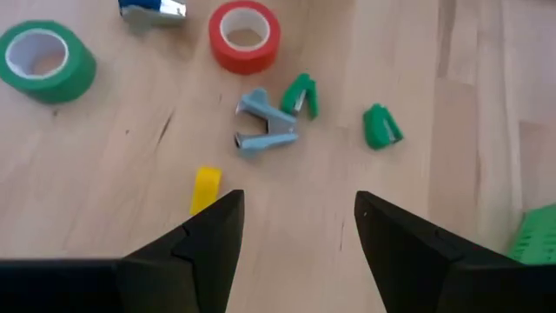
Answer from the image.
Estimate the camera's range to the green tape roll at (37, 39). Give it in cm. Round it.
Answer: 22
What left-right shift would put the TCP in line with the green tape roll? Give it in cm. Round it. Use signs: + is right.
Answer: -20
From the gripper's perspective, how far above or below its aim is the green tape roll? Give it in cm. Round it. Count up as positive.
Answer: 6
